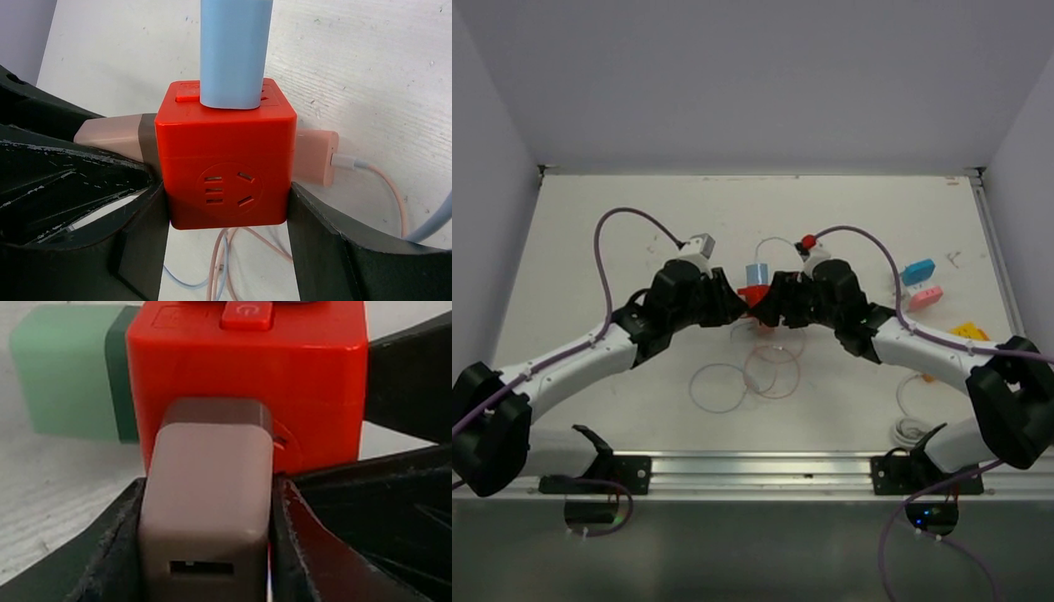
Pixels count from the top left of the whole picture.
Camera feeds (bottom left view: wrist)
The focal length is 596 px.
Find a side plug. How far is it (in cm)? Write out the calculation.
Pixel: (206, 544)
Opposite edges: (139, 522), (268, 527)
Apparent size = √((268 - 139)² + (527 - 522)²) = 129 px
Real size ≈ 2.5 cm
Depth = focal length · real size / apparent size = 596 · 2.5 / 129 = 11.6 cm
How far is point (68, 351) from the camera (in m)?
0.172
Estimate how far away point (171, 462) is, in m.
0.126
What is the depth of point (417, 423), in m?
0.212
